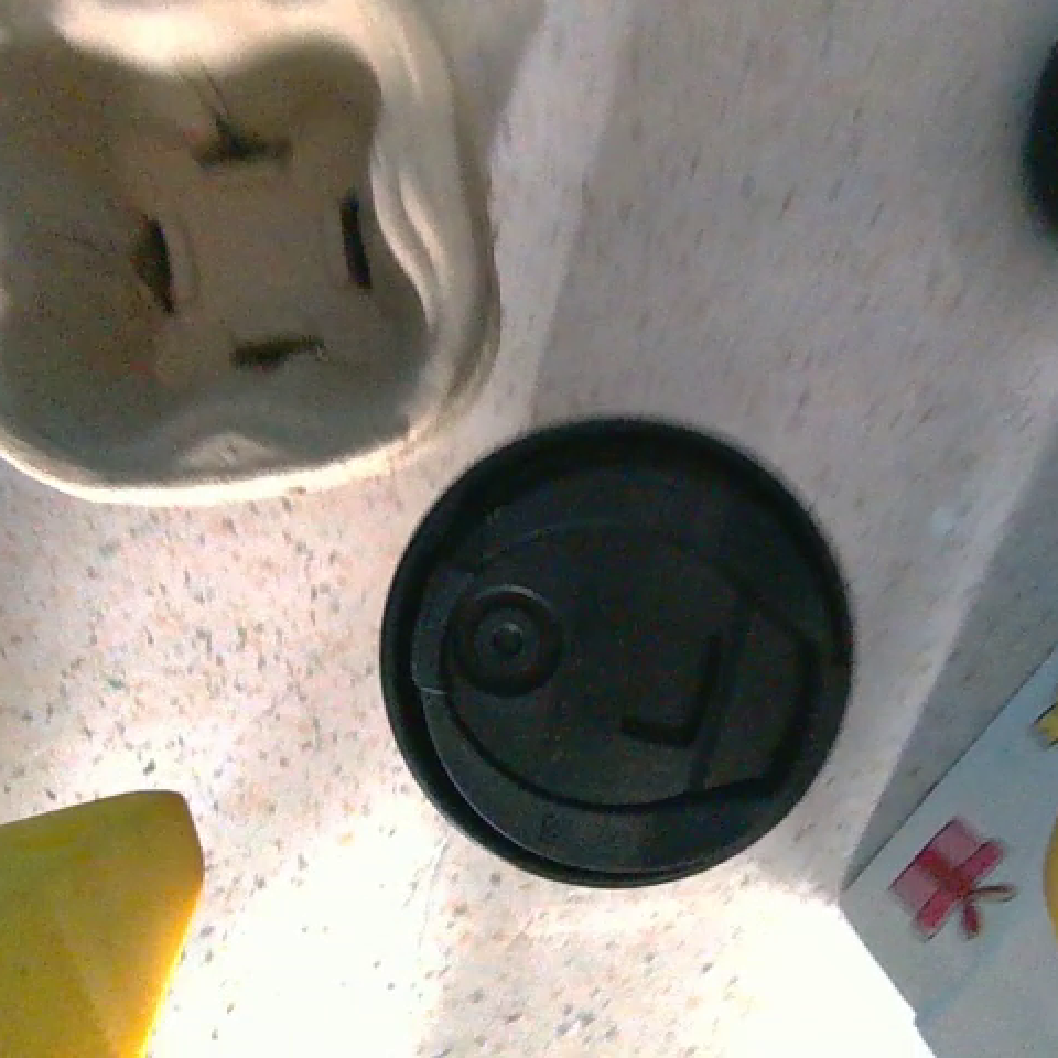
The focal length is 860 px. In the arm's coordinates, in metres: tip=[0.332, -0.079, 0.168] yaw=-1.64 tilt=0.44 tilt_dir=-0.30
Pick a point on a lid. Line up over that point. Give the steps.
Lid: at (618, 651)
Where the gripper would land: (584, 709)
Gap right in the picture: about 0.005 m
Gap up in the picture: about 0.010 m
Picture right, in the arm's axes = (cos(yaw), sin(yaw)) = (cos(-1.64), sin(-1.64)) = (-0.069, -0.998)
Picture up, in the arm's axes = (-sin(yaw), cos(yaw)) = (0.998, -0.069)
Move = gap right * picture right + gap up * picture up = 0.005 * (-0.069, -0.998) + 0.010 * (0.998, -0.069) = (0.010, -0.006) m
Target = tip + move = (0.332, -0.079) + (0.010, -0.006) = (0.342, -0.085) m
Length of the move = sqrt(0.010^2 + (-0.006)^2) = 0.012 m
Already lined up (within 0.02 m)? 0.012 < 0.02, so yes
